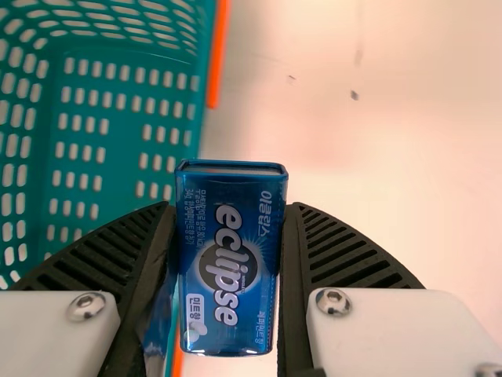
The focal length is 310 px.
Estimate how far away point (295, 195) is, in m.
0.272
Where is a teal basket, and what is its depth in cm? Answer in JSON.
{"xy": [103, 78], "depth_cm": 39.5}
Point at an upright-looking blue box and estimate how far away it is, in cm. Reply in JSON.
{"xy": [230, 202], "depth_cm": 10.8}
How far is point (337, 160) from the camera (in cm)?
27.2
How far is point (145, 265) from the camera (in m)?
0.086
